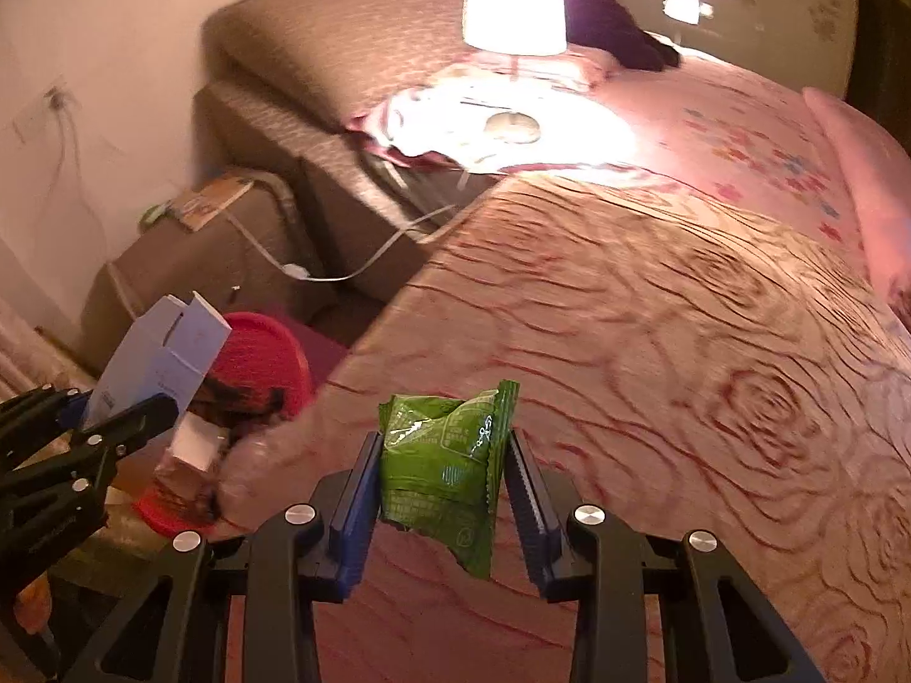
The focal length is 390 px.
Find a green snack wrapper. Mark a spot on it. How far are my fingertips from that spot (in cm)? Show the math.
Where the fingertips would meet: at (449, 456), depth ≈ 12.9 cm
Green snack wrapper: at (443, 447), depth ≈ 10.7 cm
Ahead = object depth - fingertip depth = 10.7 - 12.9 = -2.2 cm
Right of the fingertips ≈ -0.2 cm
Down from the fingertips ≈ -0.9 cm
Total distance = √(ahead² + right² + down²) = √((-2.2)² + (-0.2)² + (-0.9)²) = 2.4 cm
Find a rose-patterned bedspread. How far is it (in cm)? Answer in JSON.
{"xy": [705, 365], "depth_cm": 17.0}
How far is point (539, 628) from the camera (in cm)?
11.8
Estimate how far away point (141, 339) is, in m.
0.145
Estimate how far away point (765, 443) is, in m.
0.141
